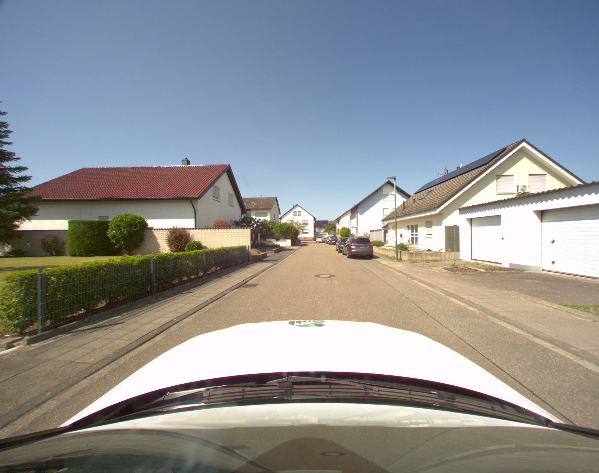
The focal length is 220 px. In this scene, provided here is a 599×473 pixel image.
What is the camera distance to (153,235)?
539 inches

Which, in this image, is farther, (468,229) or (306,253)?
(306,253)

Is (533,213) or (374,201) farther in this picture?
(374,201)

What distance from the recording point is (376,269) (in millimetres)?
10492

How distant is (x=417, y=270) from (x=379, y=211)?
33986 mm

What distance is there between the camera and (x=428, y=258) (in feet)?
42.1

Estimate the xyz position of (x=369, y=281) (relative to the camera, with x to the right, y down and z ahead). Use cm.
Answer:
(221, 154, 748)

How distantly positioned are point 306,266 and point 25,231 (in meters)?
17.9

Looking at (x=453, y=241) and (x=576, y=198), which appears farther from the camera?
(x=453, y=241)

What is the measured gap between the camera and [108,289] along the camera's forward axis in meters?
4.85

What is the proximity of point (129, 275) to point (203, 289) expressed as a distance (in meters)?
1.83

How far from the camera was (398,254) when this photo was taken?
45.3 feet

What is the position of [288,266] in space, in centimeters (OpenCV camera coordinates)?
(-80, 160, 1173)

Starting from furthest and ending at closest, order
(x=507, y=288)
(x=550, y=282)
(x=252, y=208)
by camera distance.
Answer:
1. (x=252, y=208)
2. (x=550, y=282)
3. (x=507, y=288)

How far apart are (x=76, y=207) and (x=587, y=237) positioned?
2831 cm

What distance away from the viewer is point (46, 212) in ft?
56.8

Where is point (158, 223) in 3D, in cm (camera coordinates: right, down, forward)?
(-1090, -87, 1684)

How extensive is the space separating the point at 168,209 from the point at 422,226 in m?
19.9

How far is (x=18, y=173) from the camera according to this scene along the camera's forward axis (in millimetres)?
13842

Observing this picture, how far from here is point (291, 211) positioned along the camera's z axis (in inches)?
2770

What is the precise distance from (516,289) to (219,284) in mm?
8511

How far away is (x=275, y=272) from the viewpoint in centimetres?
971

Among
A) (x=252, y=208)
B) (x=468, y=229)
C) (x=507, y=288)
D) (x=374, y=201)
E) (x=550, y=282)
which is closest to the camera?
(x=507, y=288)
